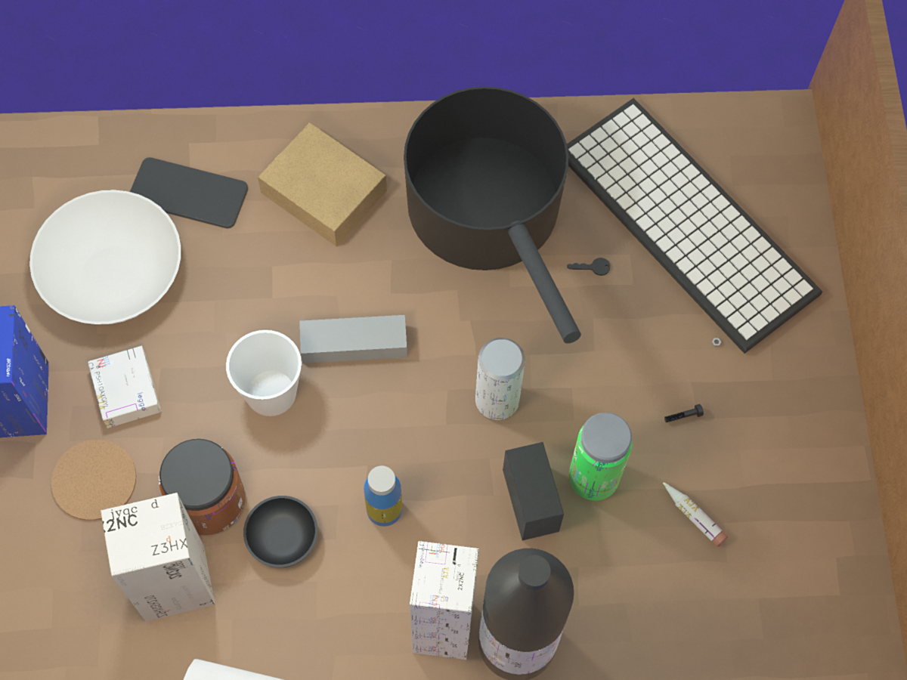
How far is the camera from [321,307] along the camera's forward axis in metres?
1.867

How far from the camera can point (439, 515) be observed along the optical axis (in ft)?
5.779

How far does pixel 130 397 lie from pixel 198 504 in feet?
0.657

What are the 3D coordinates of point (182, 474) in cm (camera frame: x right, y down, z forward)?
(-30.0, 14.9, 166.9)

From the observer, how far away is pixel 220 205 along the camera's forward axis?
1912mm

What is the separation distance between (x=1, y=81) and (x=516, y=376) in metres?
1.621

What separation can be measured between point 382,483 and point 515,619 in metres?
0.265

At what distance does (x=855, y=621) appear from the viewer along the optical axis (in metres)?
1.718

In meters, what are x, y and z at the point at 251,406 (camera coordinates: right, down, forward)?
(-0.239, 0.078, 1.784)

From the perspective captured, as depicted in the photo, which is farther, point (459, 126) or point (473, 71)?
point (473, 71)

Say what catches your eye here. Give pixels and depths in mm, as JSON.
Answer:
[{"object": "box", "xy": [443, 599], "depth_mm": 1489}, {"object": "block", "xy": [353, 338], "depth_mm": 1816}]

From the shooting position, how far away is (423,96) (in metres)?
2.898

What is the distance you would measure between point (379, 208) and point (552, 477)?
441mm

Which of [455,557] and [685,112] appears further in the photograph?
[685,112]

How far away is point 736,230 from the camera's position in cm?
189.8

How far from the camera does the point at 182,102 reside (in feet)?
9.464

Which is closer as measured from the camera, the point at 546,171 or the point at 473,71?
the point at 546,171

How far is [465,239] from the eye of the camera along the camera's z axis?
1816mm
